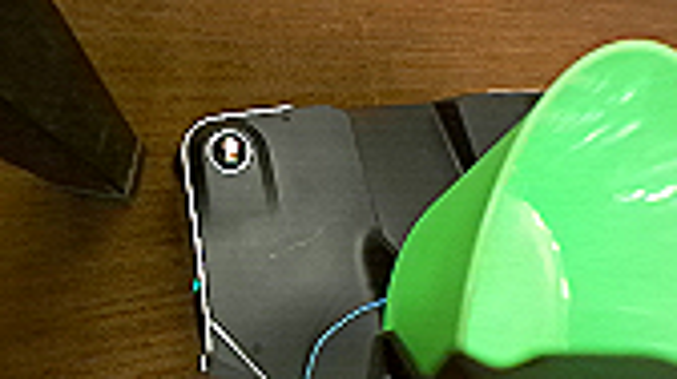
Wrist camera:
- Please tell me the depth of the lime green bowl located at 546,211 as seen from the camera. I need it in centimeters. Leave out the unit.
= 18.7
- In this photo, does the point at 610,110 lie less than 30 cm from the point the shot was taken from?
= Yes.
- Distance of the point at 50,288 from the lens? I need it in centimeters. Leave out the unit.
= 63.8
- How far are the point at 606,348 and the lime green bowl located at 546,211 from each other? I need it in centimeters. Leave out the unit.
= 6.7
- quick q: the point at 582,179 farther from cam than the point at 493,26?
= No.
